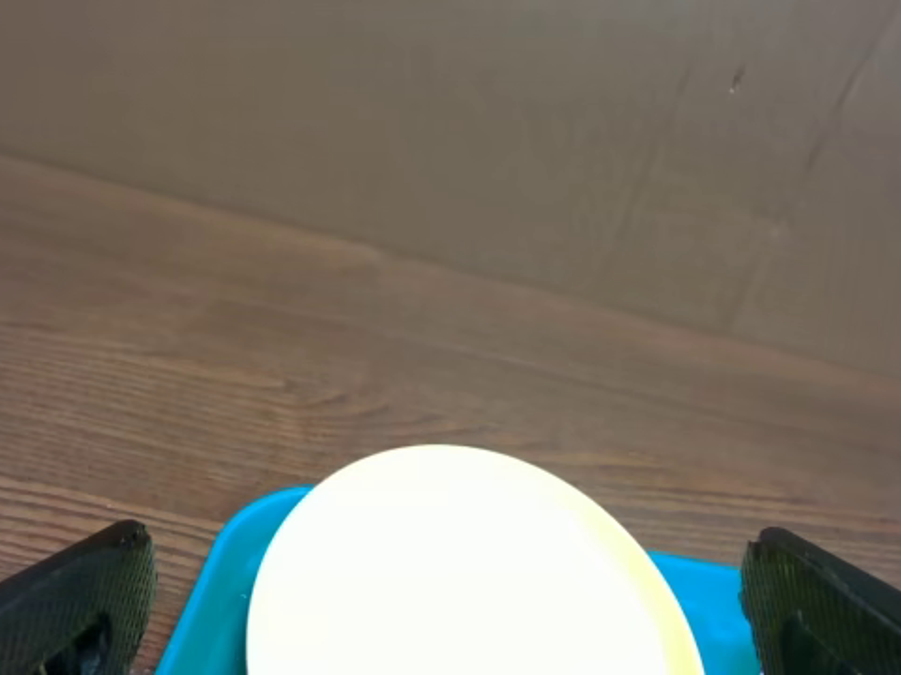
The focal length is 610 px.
The turquoise tray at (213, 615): how far above or below the gripper axis, as the wrist camera sees it? -> Down 136mm
The pale yellow plate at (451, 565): how far above or below the gripper axis, as the wrist camera sees it? -> Down 152mm
With 300mm more along my pointing direction, would I still be short of the pale yellow plate? -> No
Should the hand be moved left or right to match up with the turquoise tray? -> Left
how far away is the turquoise tray from the camera in this shot -> 245mm
